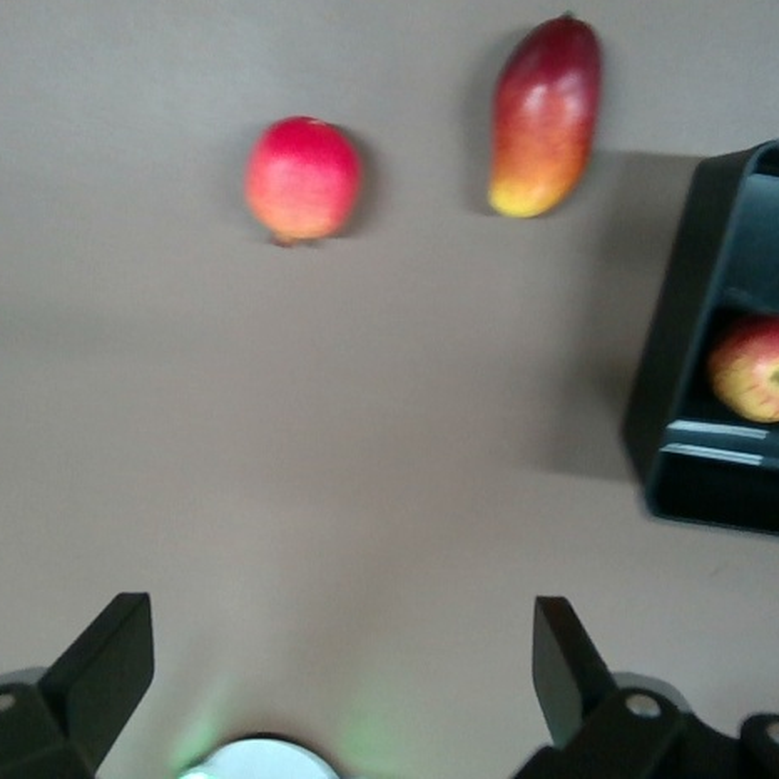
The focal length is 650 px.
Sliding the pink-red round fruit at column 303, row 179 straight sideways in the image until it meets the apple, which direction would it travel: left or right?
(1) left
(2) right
2
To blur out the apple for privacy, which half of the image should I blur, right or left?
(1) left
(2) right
2
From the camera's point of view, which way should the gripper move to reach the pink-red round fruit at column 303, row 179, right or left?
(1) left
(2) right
1
